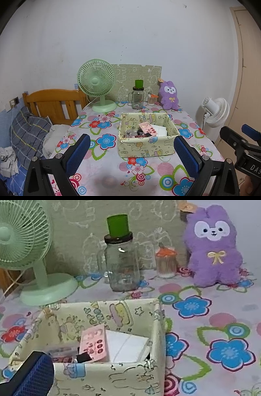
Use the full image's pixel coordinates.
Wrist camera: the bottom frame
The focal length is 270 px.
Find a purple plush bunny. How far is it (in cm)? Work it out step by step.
Location: (214, 247)
Edge pixels: (188, 251), (236, 242)
Size in the image = √((236 − 188)² + (251 − 242)²) = 49 px
Actual size ≈ 12.5 cm
Depth = focal length × actual size / size in the image = 270 × 12.5 / 49 = 68.9 cm
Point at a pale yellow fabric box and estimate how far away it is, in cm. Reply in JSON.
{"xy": [105, 389], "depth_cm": 30.2}
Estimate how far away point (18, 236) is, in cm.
53.2
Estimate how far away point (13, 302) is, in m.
0.674
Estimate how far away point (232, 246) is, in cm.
66.2
